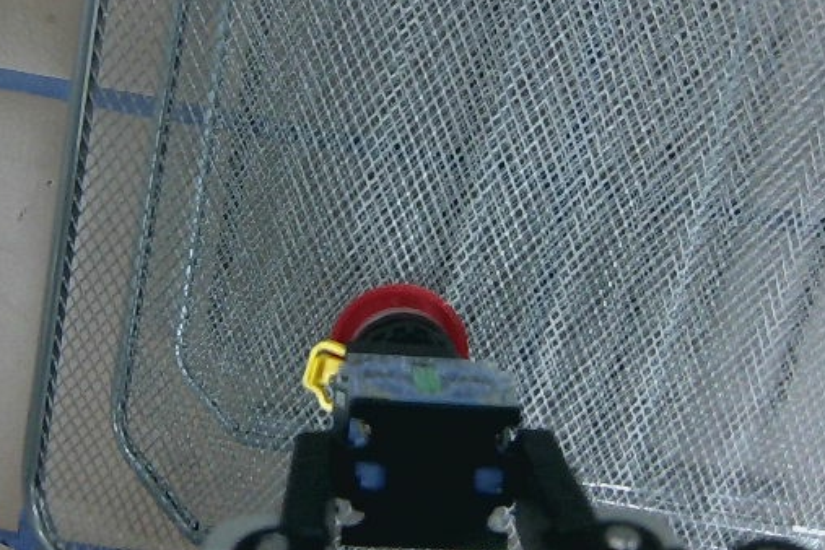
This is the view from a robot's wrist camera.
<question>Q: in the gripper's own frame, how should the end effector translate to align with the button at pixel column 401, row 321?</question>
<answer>Left 0.3cm, then up 2.3cm</answer>
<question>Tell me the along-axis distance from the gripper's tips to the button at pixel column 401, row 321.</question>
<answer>3.7cm</answer>
